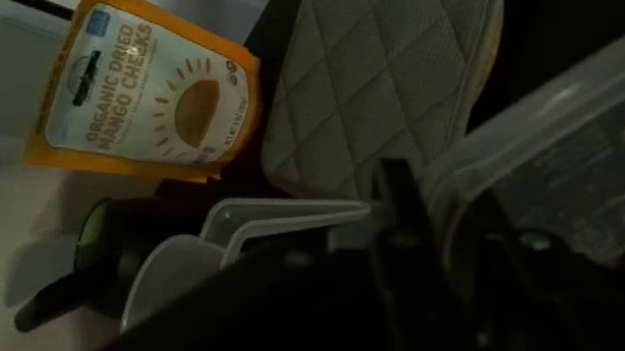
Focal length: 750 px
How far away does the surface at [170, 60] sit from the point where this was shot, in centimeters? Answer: 61.0 centimeters or so.
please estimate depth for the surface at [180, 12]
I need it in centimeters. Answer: Looks like 122.4 centimeters.
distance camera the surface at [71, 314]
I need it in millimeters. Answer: About 635 millimeters from the camera.
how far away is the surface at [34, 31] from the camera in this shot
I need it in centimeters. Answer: 103.7 centimeters, roughly.
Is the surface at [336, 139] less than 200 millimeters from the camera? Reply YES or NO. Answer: NO
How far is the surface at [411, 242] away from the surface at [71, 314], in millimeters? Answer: Just about 563 millimeters.
